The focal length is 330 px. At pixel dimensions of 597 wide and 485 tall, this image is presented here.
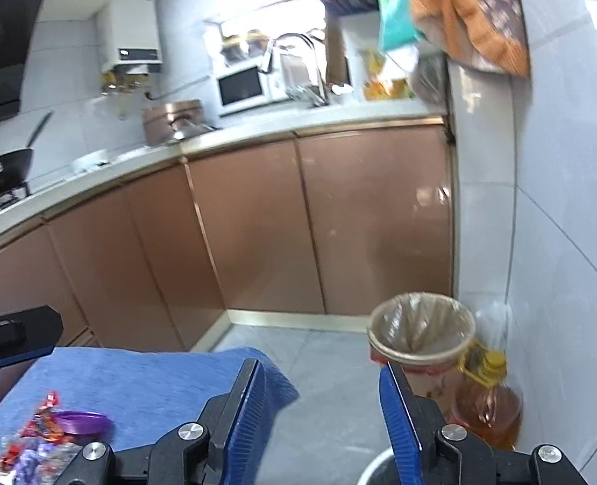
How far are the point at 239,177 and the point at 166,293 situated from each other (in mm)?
465

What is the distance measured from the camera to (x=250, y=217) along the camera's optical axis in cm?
116.4

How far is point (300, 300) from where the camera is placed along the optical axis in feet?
4.052

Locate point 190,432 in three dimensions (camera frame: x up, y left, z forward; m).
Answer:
(-0.047, 0.029, 0.071)

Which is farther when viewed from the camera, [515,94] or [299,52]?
[299,52]

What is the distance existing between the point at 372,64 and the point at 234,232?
908 mm

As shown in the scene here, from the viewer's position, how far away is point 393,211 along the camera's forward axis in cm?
97.8

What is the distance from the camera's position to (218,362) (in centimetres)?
47.2

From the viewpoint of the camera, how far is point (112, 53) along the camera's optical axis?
4.064ft

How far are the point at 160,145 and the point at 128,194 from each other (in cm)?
24.7

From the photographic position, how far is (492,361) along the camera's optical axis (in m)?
0.496

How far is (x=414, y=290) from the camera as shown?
1057 millimetres

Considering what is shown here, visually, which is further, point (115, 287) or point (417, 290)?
point (417, 290)

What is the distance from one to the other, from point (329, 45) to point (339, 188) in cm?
77.2

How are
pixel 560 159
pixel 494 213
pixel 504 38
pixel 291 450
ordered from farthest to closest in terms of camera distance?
1. pixel 291 450
2. pixel 494 213
3. pixel 504 38
4. pixel 560 159

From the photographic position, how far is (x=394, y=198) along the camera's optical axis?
0.961 m

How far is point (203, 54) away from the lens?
154.4cm

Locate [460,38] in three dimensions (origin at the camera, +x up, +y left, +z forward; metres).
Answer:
(0.427, -0.313, 0.523)

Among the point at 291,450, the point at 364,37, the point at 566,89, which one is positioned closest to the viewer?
the point at 566,89

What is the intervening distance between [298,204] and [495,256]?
624 millimetres

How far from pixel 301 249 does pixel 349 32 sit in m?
1.016

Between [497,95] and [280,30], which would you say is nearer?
[497,95]

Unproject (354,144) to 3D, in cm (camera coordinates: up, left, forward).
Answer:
(29.0, -16.1, 94.0)
